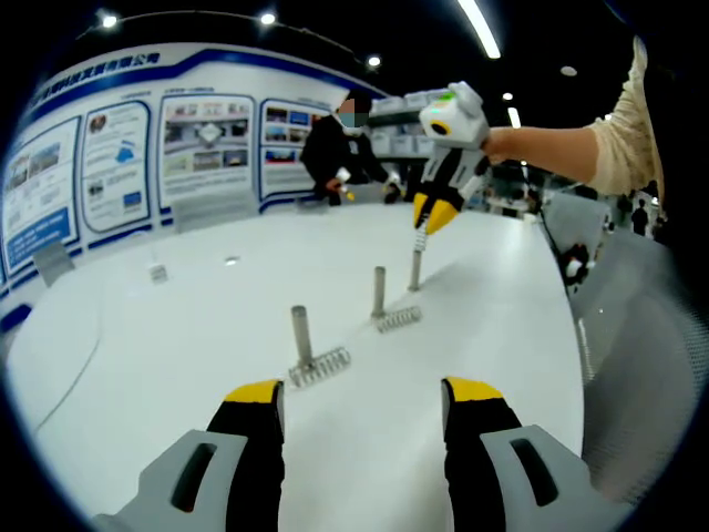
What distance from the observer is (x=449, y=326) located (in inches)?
9.66

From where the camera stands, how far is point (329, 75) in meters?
2.176

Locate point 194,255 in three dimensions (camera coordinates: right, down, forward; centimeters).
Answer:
(-40.8, -4.2, 48.2)

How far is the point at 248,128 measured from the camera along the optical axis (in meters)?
1.778

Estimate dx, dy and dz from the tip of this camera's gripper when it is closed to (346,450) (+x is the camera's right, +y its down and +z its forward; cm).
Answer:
(-1.1, 5.2, 0.0)

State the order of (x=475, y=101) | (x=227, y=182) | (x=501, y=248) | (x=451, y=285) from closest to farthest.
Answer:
(x=475, y=101), (x=451, y=285), (x=501, y=248), (x=227, y=182)

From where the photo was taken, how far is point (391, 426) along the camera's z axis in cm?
13.4

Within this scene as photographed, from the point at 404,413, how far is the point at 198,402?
15.8 cm

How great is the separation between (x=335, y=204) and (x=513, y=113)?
13.649 feet

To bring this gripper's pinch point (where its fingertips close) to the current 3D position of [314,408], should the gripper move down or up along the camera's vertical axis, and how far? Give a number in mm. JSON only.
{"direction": "down", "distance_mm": 39}

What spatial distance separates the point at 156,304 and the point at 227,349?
0.189 metres

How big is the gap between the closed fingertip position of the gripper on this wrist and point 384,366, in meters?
0.081

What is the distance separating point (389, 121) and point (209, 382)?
3.174 meters

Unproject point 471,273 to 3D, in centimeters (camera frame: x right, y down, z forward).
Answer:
(20.6, 0.2, 39.6)

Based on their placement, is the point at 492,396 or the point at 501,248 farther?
the point at 501,248

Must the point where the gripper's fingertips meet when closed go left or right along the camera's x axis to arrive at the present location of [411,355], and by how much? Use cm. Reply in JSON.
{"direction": "right", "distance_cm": 4.5}

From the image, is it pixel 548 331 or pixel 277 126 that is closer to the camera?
pixel 548 331

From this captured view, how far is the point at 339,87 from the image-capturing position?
7.702 feet

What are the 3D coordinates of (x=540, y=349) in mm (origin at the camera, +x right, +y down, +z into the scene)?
(196, 84, 189)

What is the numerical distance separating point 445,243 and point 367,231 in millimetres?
239

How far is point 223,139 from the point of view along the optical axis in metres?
1.631

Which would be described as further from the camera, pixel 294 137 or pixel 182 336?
pixel 294 137

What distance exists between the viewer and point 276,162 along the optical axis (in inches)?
84.26

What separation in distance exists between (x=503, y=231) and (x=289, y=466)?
1.023m

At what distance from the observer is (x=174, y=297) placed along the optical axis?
28.2cm

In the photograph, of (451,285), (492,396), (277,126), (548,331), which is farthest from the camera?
(277,126)

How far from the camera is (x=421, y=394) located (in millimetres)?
160
